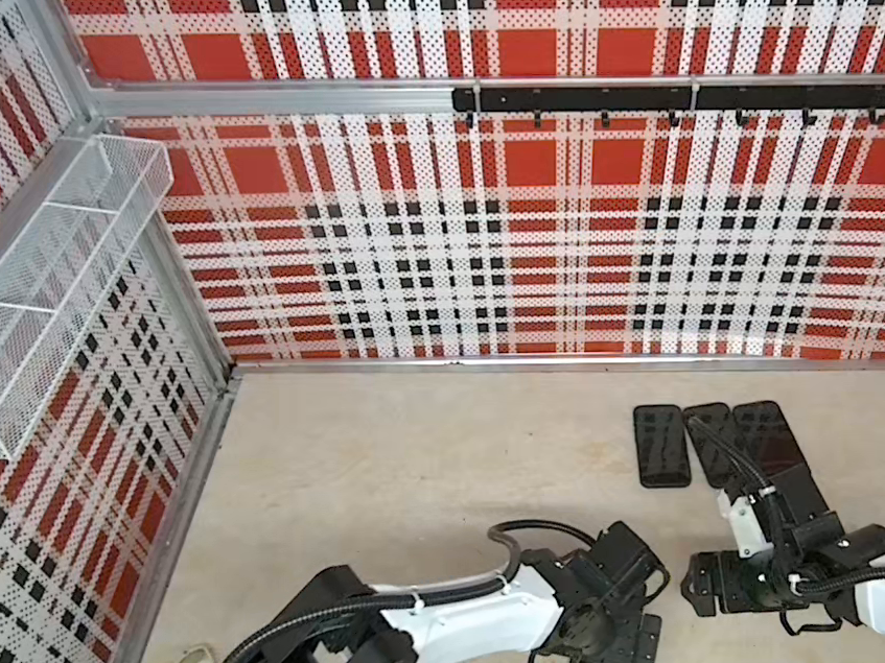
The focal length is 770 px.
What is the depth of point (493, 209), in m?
1.07
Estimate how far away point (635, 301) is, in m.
1.22
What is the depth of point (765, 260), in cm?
115.1
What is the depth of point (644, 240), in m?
1.12
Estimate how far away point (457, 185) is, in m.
1.04
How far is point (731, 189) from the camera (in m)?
1.05
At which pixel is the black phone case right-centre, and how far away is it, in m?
(718, 437), 1.121 m
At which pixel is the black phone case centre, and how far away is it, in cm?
(660, 429), 113.1 cm
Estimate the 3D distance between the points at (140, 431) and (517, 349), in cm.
57.6
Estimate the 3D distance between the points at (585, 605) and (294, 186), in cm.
71.2
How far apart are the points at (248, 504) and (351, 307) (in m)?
0.34
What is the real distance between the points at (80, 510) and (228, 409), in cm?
30.2
